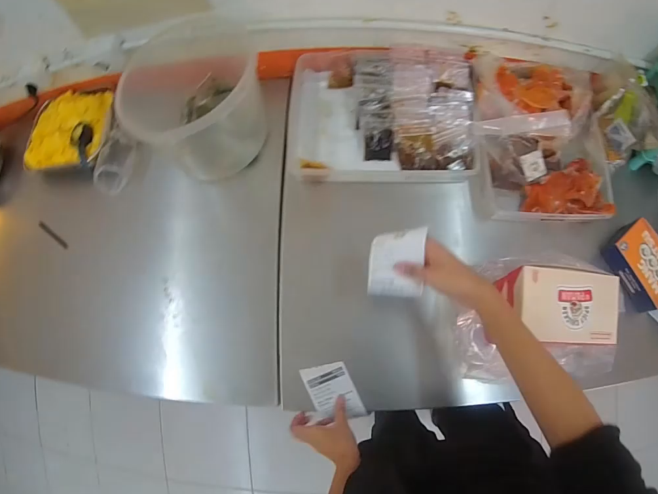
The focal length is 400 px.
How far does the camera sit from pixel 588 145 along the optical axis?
2.411ft

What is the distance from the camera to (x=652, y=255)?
625 mm

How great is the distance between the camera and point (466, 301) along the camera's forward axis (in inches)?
19.45

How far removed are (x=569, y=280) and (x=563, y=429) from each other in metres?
0.244

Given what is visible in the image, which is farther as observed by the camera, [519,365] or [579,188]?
[579,188]

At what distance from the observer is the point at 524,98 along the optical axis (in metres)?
0.704

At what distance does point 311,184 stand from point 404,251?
0.978ft

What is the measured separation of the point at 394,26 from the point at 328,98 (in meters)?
0.212

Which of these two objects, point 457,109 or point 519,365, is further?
point 457,109

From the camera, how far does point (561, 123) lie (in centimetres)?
68.9

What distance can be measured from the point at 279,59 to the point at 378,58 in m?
0.210

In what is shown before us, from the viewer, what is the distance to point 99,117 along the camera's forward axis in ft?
2.600

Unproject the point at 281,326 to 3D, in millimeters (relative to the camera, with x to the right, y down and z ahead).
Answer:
(-90, 146, 734)

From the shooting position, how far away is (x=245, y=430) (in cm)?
145.1

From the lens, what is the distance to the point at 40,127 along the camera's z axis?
31.59 inches

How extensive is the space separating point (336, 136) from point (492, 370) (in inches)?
21.03

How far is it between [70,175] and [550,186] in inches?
59.12

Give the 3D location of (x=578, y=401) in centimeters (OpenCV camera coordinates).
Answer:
(27.1, 17.4, 35.9)

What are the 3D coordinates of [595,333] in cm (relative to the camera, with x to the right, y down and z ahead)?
(39.3, 13.1, 49.4)

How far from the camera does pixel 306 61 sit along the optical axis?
806 mm
